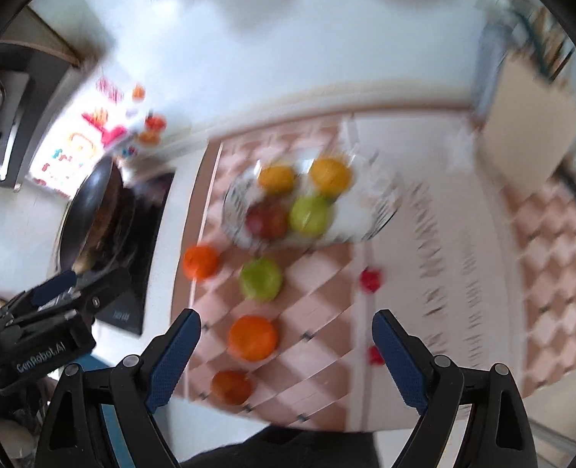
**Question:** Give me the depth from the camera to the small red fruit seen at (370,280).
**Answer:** That's 0.277 m.

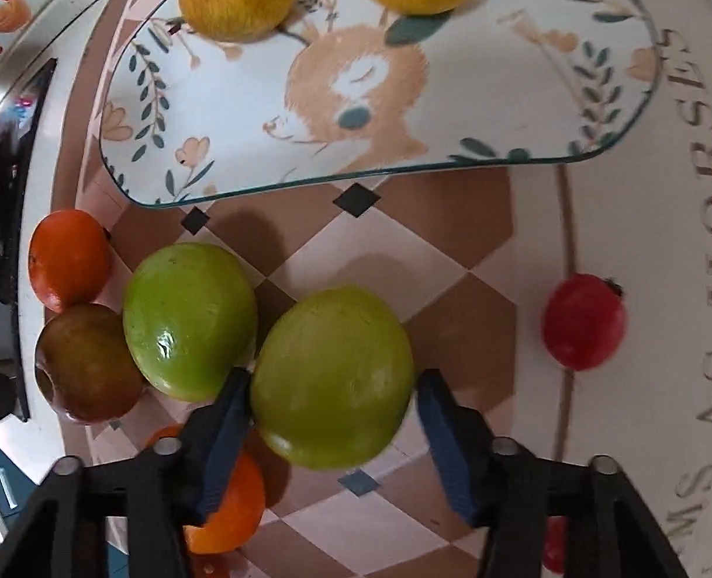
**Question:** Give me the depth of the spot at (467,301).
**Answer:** That's 0.130 m.

